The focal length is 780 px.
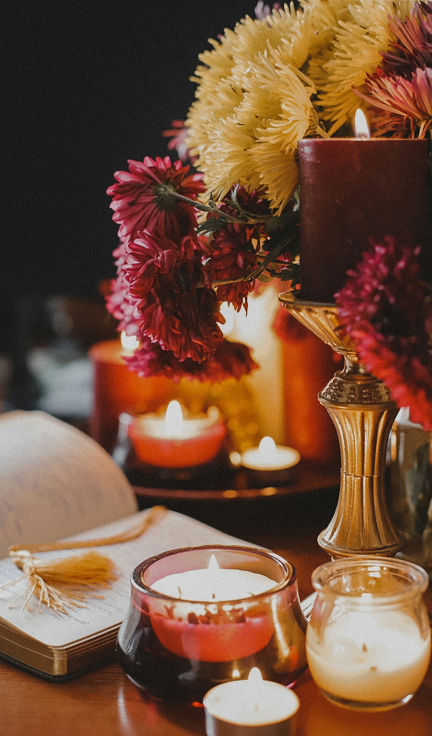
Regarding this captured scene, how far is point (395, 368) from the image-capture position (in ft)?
1.22

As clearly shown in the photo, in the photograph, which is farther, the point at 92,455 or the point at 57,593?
the point at 92,455

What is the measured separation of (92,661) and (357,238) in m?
0.32

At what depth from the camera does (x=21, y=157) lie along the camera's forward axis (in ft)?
6.37

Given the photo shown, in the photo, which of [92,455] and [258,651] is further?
[92,455]

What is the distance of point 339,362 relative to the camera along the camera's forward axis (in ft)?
2.56

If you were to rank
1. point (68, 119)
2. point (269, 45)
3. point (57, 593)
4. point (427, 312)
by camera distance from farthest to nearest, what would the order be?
point (68, 119) > point (57, 593) > point (269, 45) > point (427, 312)

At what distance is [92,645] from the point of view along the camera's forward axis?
1.67 ft

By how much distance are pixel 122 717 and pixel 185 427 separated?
346mm

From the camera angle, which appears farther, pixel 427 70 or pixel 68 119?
pixel 68 119

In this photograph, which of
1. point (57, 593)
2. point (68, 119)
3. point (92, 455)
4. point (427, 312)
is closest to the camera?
point (427, 312)

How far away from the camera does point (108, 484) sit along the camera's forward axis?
739mm

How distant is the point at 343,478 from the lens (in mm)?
522

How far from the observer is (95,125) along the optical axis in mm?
1753

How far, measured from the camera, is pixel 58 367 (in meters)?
1.59

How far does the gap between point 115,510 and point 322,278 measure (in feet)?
1.20

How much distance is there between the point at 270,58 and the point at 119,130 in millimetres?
1258

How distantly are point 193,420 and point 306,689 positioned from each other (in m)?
0.38

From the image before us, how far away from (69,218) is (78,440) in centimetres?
131

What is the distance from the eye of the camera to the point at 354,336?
39 cm

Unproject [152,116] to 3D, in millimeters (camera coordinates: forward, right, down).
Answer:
(1606, -132, -520)

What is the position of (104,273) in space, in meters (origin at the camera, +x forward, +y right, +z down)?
(2.08, -0.30, -0.25)

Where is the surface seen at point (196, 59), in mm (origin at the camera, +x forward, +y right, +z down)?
(1424, -36, -565)
